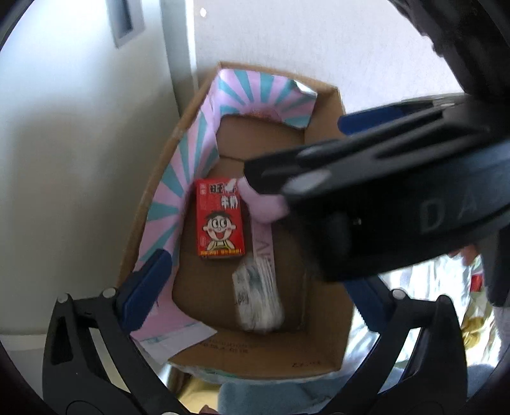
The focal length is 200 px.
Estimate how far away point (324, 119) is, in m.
0.245
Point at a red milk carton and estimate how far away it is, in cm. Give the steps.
Pixel: (220, 238)
Edges: (196, 219), (241, 216)
Size in the image = √((241 - 196)² + (219 - 216)²) = 45 px
True size ≈ 5.1 cm
Distance from the camera = focal length · true size / size in the image = 200 · 5.1 / 45 = 22.7 cm
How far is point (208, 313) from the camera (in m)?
0.200
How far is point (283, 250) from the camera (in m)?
0.239
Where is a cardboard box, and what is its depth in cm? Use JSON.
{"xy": [309, 346], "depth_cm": 16.4}
